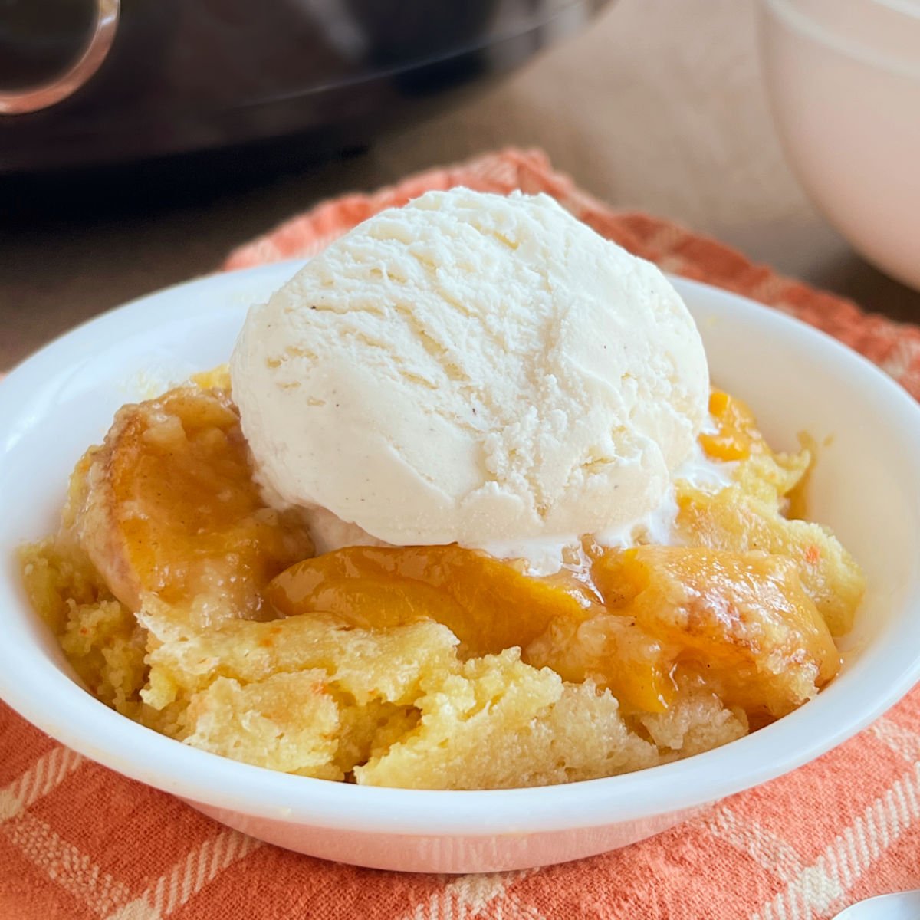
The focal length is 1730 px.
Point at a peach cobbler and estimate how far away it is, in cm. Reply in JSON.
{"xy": [452, 524], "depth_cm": 22.6}
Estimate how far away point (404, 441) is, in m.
0.225
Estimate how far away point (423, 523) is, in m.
0.226
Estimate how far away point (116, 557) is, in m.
0.228
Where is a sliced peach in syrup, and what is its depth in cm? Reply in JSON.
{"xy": [428, 593], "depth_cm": 22.6}
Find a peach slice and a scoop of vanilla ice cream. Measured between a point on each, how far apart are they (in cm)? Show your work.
Peach slice: at (182, 510), depth ~ 23.4 cm
Scoop of vanilla ice cream: at (473, 376), depth ~ 23.1 cm
Offset across the image ~ 4.3 cm
Depth offset = 23.4 - 23.1 = 0.3 cm
Total distance = sqrt(offset across the image**2 + depth offset**2) = sqrt(4.3**2 + 0.3**2) = 4.3 cm
